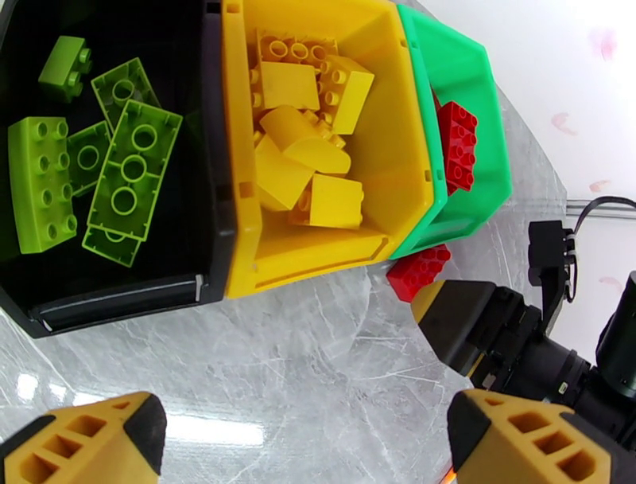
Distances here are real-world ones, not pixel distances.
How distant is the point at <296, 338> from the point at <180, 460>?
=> About 5.4 in.
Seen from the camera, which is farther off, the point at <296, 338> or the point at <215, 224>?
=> The point at <296, 338>.
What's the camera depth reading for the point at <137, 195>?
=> About 5.7 in.
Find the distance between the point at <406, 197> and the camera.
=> About 7.9 in.
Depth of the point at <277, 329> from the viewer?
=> About 9.3 in.
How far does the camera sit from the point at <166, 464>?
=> About 7.7 in.
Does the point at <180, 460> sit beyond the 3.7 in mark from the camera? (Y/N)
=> Y.
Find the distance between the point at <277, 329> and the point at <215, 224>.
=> About 4.9 in.
